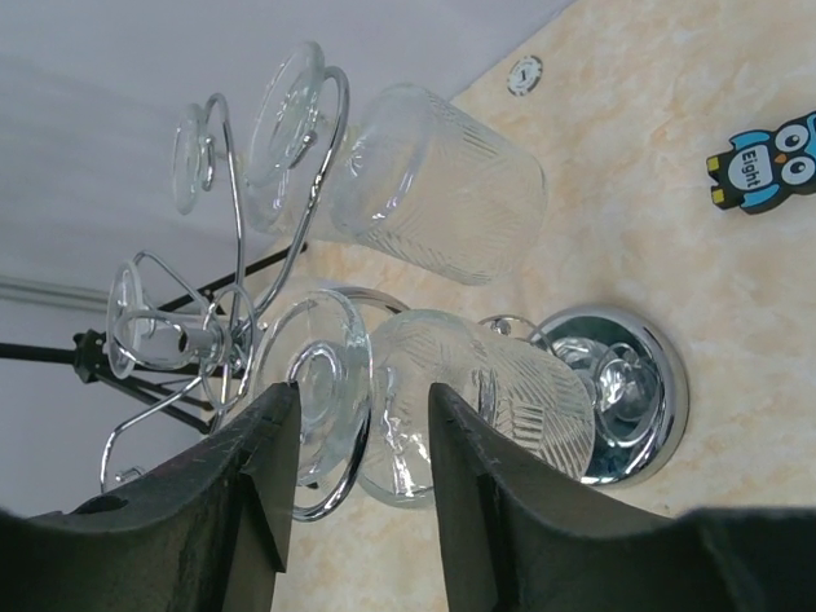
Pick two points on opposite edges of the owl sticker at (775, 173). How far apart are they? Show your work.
Real size: about 5.0 cm
Opposite edges: (762, 131), (783, 200)
Apparent size = sqrt((783 - 762)^2 + (200 - 131)^2) = 72 px
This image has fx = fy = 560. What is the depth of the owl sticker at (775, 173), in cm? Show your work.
Depth = focal length * real size / apparent size = 560 * 5.0 / 72 = 38.9 cm
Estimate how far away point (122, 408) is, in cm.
99.3
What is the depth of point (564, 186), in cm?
50.8
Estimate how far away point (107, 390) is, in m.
0.987
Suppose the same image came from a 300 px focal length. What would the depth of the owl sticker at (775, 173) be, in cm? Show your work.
Depth = focal length * real size / apparent size = 300 * 5.0 / 72 = 20.8 cm
